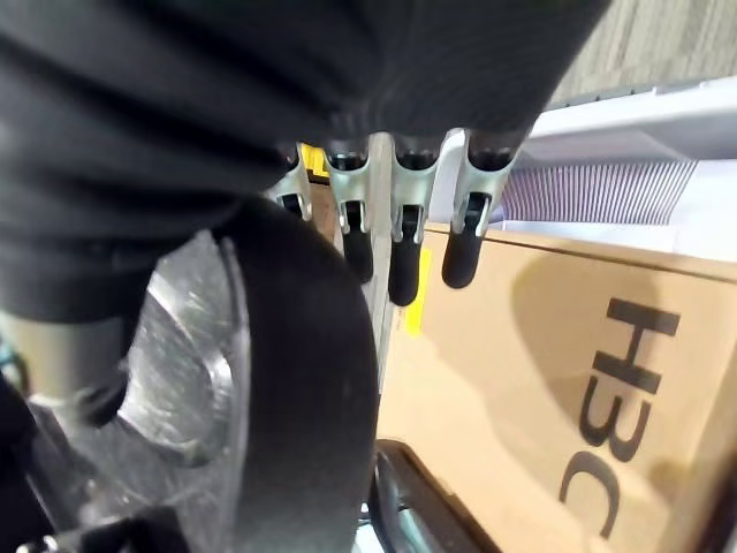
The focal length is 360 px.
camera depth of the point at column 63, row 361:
7.2 centimeters
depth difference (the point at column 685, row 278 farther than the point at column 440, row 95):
11.8 centimeters
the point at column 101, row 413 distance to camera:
8.9 centimeters
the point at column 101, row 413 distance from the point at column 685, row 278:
25.8 centimeters
